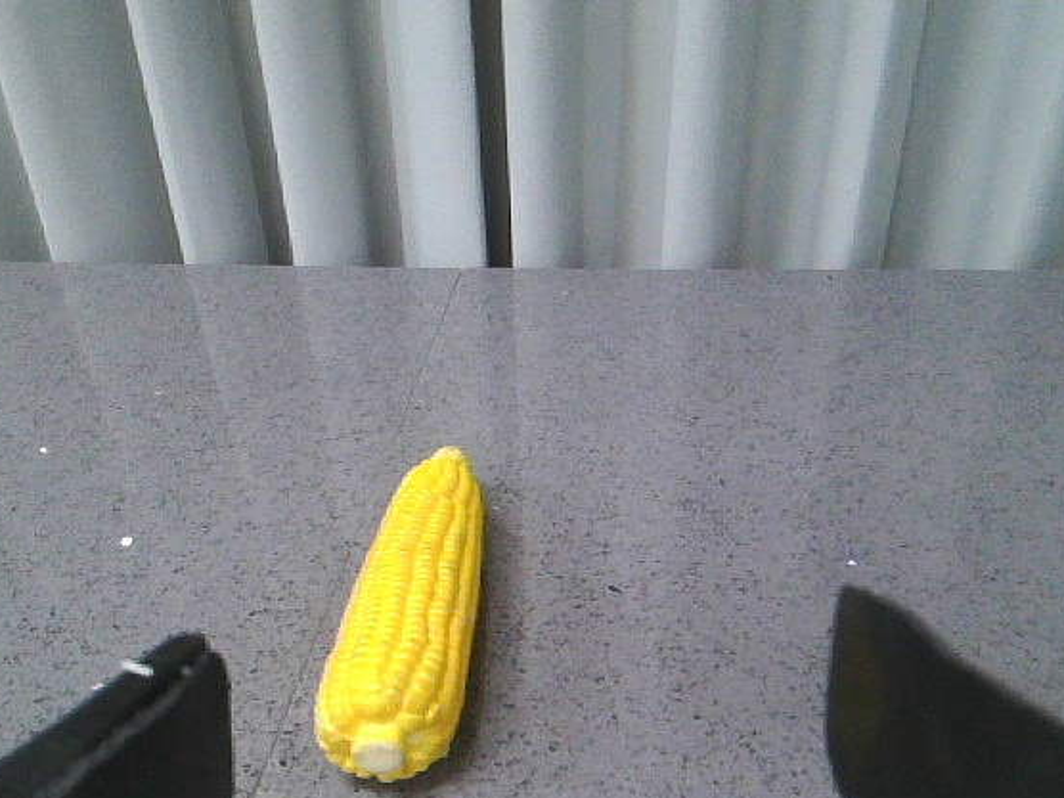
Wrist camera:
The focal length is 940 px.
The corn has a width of 46 millimeters.
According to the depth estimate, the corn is 304 millimeters from the camera.
